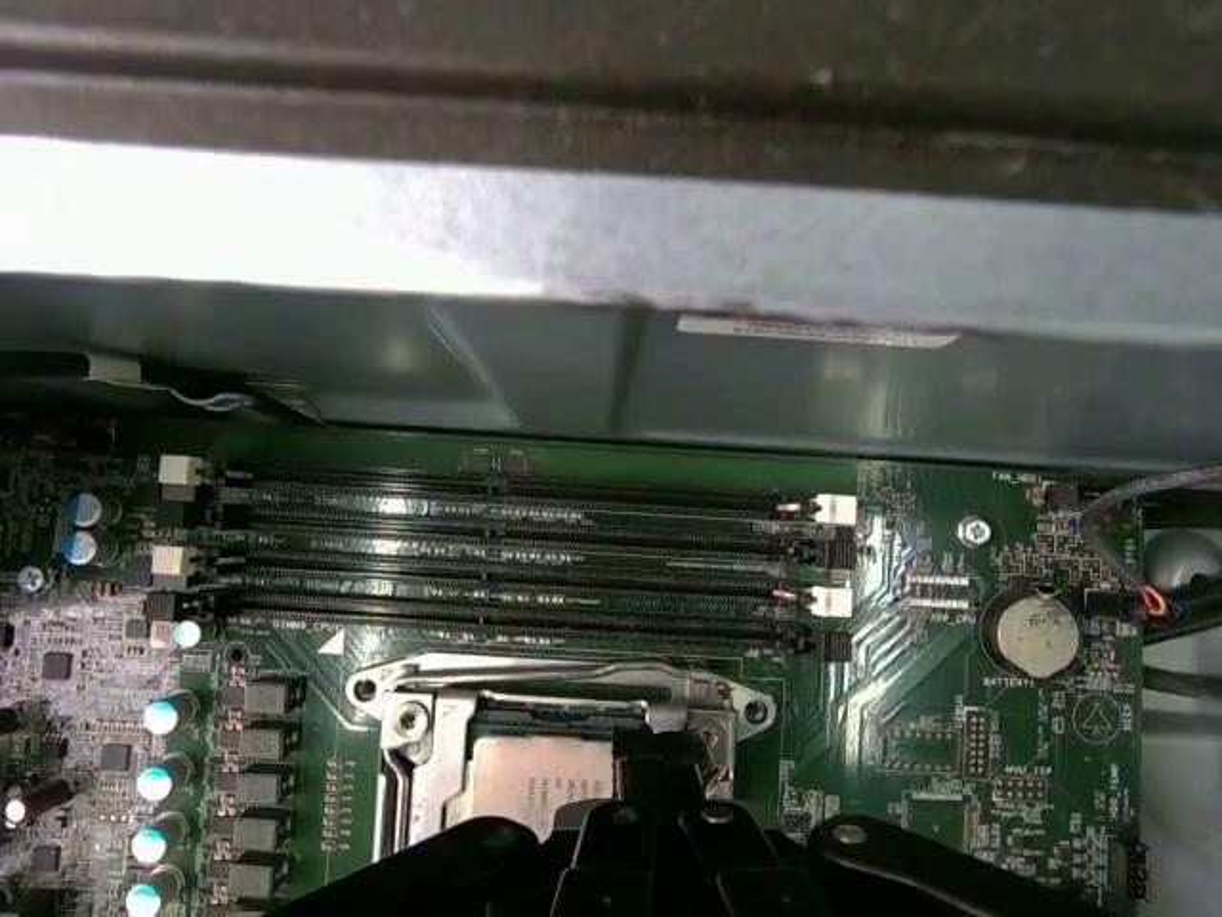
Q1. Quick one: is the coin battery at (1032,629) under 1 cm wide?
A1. No

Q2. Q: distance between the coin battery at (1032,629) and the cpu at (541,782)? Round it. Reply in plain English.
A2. Measured in 3D, the distance from the coin battery at (1032,629) to the cpu at (541,782) is 12 cm.

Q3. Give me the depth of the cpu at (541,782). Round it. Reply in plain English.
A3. In this image, the depth of the cpu at (541,782) is roughly 17 cm.

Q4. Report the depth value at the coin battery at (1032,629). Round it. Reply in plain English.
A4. In camera coordinates, the coin battery at (1032,629) has a depth of 18 cm.

